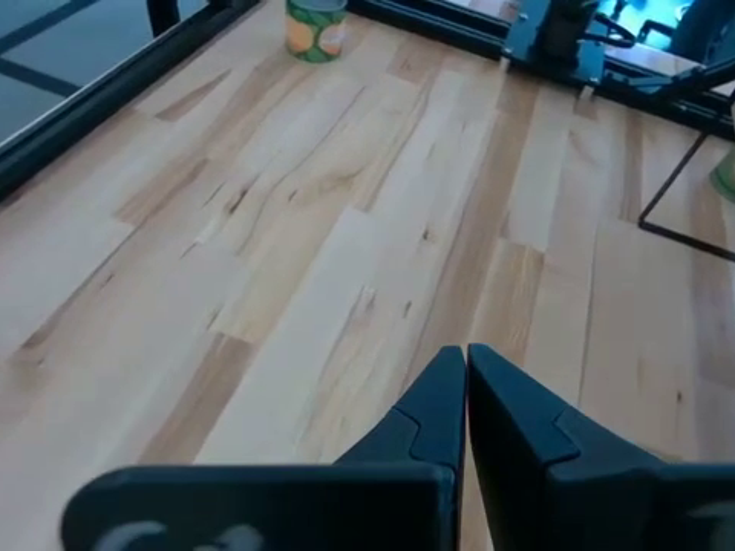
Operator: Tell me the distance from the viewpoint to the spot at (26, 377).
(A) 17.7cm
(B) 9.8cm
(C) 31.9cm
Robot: (C) 31.9cm
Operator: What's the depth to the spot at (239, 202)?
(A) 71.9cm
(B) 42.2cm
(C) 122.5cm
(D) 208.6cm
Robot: (B) 42.2cm
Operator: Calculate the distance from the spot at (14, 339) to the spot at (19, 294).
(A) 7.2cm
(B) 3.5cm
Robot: (B) 3.5cm
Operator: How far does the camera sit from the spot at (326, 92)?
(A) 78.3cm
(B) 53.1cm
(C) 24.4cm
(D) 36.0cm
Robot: (B) 53.1cm
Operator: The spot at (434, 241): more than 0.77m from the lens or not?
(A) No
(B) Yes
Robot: (A) No
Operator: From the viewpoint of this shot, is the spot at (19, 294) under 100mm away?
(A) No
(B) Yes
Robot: (A) No
